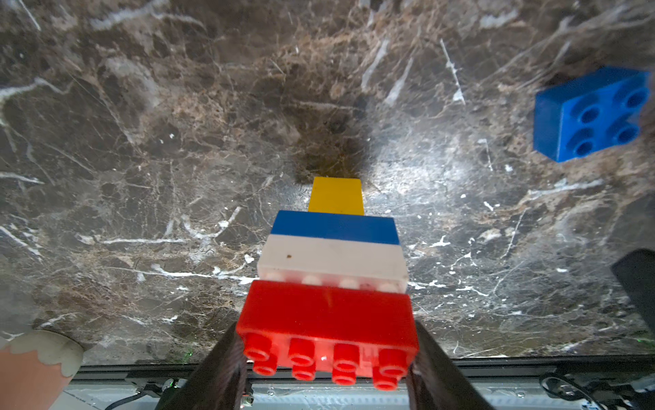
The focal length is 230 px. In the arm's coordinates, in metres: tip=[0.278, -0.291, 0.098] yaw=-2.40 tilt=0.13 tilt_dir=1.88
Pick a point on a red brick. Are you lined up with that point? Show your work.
Red brick: pixel (326, 316)
Going straight down, the gripper lands at: (325, 336)
Error right in the picture ≈ 0.001 m
Error up in the picture ≈ 0.018 m
Picture right, in the arm's axes = (cos(yaw), sin(yaw)) = (cos(-2.40), sin(-2.40)) = (-0.737, -0.675)
Picture up, in the arm's axes = (-sin(yaw), cos(yaw)) = (0.675, -0.737)
Move = error right * picture right + error up * picture up = 0.001 * (-0.737, -0.675) + 0.018 * (0.675, -0.737) = (0.011, -0.014) m
Target = tip + move = (0.278, -0.291) + (0.011, -0.014) = (0.289, -0.305) m
Length of the move = sqrt(0.011^2 + (-0.014)^2) = 0.018 m
Lined up (within 0.02 m)? 0.018 < 0.02, so yes
